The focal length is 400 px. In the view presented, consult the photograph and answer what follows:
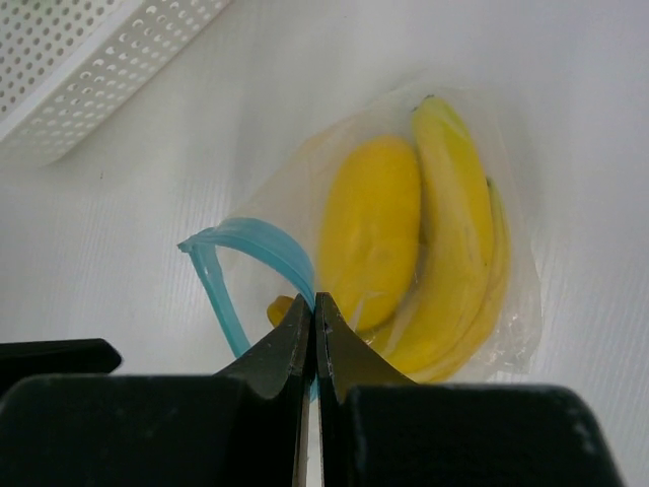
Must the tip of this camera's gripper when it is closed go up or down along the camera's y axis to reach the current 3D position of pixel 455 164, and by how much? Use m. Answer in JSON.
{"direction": "up", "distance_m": 0.065}

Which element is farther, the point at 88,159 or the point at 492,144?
the point at 88,159

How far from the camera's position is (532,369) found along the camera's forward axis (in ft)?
0.862

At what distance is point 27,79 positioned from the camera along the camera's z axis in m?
0.326

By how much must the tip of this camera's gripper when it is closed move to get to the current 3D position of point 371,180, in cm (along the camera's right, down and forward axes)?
(3.0, -5.7, 7.3)

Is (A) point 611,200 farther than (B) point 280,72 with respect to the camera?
No

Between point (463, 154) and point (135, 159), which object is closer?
point (463, 154)

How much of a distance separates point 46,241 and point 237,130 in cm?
19.5

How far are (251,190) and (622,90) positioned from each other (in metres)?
0.249

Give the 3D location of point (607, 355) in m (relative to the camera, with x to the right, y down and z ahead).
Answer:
(0.183, 0.070, 0.253)

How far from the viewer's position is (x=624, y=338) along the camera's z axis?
0.251 m

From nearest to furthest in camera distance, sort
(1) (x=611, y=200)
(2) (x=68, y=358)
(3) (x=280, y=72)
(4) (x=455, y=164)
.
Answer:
(2) (x=68, y=358), (4) (x=455, y=164), (1) (x=611, y=200), (3) (x=280, y=72)

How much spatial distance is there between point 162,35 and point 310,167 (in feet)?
0.430

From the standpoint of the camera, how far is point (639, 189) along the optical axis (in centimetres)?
24.4

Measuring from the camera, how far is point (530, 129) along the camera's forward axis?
0.254 metres

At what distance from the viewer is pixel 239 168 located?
11.64 inches

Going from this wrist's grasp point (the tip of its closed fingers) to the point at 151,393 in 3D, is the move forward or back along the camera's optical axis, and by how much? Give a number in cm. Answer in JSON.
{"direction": "back", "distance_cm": 11.6}

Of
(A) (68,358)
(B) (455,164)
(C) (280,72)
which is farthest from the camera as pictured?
(C) (280,72)

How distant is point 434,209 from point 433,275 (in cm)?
3.6

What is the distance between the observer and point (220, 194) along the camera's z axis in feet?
0.984

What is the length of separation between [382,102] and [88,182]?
24.3 cm

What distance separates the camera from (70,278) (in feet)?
1.087

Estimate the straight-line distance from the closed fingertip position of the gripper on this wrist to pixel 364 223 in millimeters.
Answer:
81

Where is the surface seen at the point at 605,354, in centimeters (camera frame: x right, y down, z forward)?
(18.2, 6.9, 25.3)

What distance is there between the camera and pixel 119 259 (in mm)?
321

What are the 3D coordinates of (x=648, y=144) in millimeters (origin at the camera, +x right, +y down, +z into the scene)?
(199, -63, 241)

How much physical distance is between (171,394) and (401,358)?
0.202 m
